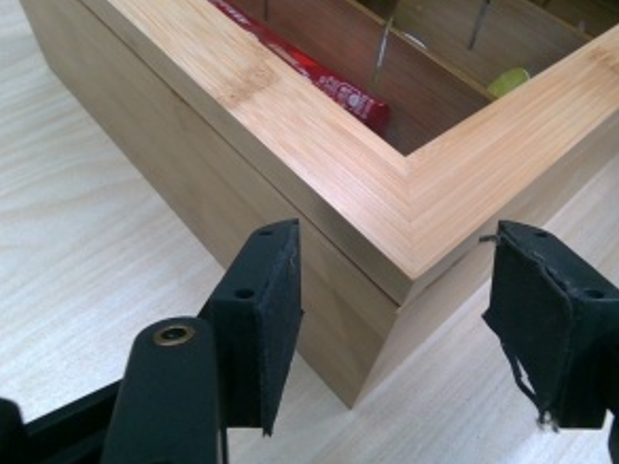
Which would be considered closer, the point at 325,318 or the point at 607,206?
the point at 325,318

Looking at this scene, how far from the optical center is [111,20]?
0.143 m

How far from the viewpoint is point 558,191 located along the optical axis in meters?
0.156

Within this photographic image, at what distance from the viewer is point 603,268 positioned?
0.197 m

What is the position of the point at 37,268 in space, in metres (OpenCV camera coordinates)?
(-0.100, 0.013, 0.183)

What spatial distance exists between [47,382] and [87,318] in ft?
0.077

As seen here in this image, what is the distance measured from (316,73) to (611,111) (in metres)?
0.113

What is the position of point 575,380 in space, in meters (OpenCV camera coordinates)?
(0.040, 0.022, 0.064)

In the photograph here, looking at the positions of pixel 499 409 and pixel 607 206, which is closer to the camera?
pixel 499 409

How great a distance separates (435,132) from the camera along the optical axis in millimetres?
167

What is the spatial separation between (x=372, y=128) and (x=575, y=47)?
91mm

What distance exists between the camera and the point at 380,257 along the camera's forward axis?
0.093 m

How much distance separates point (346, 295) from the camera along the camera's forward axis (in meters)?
0.110

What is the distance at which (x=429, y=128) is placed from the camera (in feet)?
0.553

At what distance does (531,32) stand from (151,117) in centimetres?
15.8

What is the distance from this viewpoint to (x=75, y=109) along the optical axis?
0.236 meters

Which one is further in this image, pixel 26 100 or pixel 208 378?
pixel 26 100

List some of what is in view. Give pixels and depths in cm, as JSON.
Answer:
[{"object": "box", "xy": [410, 191], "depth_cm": 10.1}]
